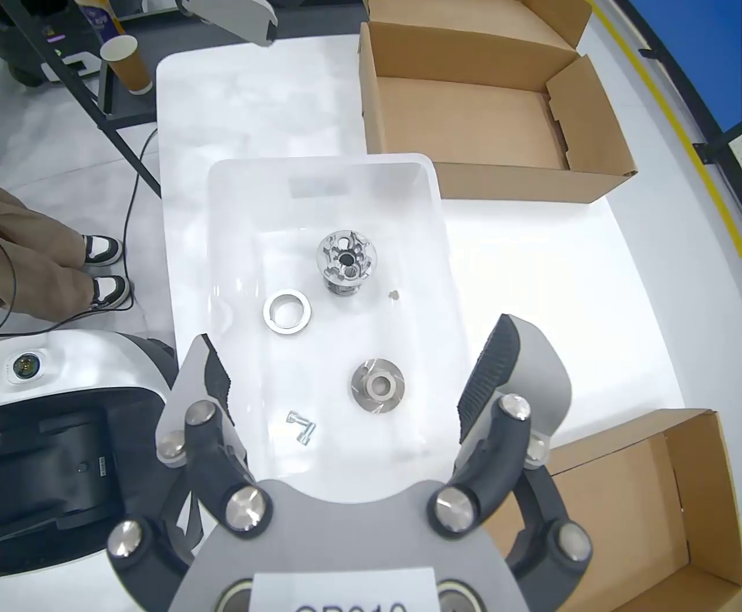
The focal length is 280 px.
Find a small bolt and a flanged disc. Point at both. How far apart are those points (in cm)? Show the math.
Small bolt: at (305, 437), depth ≈ 26.6 cm
Flanged disc: at (377, 385), depth ≈ 27.8 cm
Difference in the image plane ≈ 8.3 cm
Depth difference = 27.8 − 26.6 = 1.2 cm
Distance = √(difference in the image plane² + depth difference²) = √(8.3² + 1.2²) = 8.4 cm
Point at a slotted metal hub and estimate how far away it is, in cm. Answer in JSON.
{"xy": [346, 261], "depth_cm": 26.3}
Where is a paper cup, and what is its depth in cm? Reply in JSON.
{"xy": [126, 63], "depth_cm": 51.9}
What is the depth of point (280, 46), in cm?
40.5
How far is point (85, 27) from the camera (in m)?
0.816
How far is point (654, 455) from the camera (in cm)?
29.0
